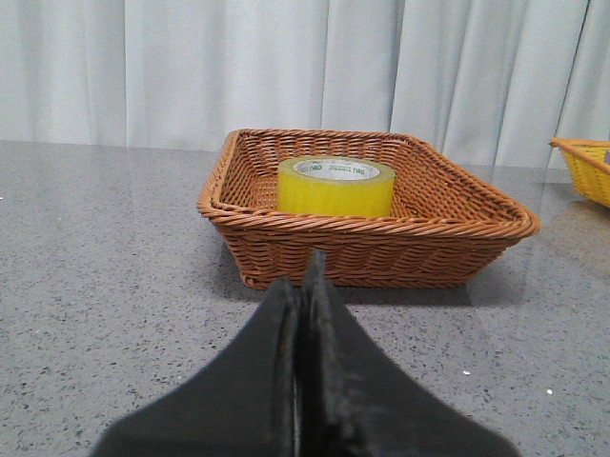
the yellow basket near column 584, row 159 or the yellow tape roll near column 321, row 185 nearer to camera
yellow tape roll
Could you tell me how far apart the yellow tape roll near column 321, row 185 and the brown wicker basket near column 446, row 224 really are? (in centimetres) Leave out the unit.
12.2
